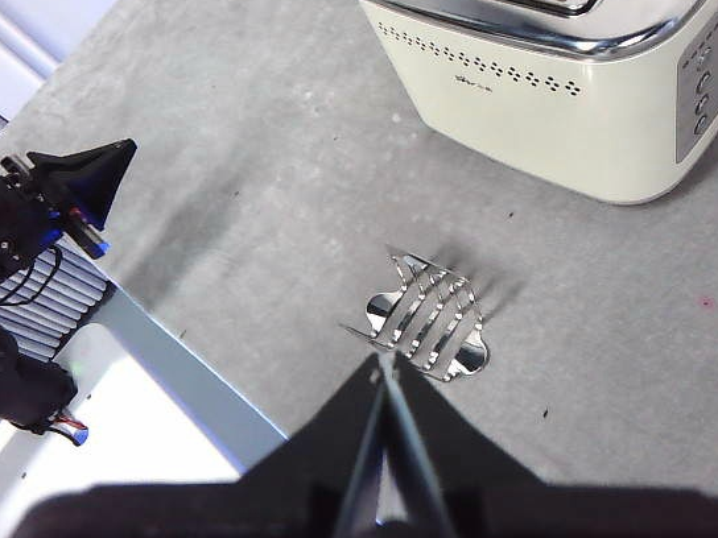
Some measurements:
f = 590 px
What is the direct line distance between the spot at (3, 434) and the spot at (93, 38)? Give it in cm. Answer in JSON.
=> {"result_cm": 56.8}
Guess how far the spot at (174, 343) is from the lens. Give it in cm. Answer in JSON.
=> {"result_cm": 58.7}
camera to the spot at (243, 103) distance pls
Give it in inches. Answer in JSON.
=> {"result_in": 27.1}
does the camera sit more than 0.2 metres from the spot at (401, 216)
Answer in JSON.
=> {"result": true}
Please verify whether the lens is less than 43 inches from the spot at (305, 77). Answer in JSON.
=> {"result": true}
